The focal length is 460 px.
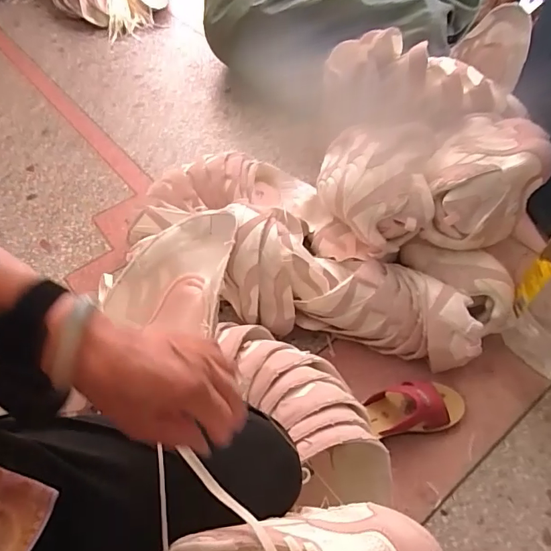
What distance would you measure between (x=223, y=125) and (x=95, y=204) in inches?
16.59

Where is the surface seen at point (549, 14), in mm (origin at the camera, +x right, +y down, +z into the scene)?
(572, -547, 1025)

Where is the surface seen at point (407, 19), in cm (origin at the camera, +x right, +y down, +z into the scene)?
(31.8, -62.2, 116.5)

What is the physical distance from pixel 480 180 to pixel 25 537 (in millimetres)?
767

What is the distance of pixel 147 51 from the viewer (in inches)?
58.48

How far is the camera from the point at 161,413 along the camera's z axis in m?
0.288

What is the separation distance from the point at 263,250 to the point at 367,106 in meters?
0.530

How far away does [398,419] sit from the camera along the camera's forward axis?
0.754 m

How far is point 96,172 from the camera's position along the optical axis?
1130 mm

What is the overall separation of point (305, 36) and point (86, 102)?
65.5 cm

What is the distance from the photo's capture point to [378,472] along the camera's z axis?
0.632 meters

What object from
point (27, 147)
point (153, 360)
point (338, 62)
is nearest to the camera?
point (153, 360)

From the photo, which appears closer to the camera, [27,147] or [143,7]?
[27,147]

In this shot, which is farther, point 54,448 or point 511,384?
point 511,384

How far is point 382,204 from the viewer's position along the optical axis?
2.539ft

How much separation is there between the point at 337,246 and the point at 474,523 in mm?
503

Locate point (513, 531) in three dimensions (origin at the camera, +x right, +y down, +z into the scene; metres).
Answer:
(0.348, 0.378, 0.693)

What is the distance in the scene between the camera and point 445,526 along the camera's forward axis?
696mm

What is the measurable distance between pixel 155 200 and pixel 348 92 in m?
0.545

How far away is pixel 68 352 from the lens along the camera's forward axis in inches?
10.86

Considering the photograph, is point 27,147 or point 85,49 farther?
point 85,49

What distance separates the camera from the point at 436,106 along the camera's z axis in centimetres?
96.6

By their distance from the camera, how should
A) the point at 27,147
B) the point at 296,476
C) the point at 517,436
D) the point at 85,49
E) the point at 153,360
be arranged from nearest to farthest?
the point at 153,360, the point at 296,476, the point at 517,436, the point at 27,147, the point at 85,49
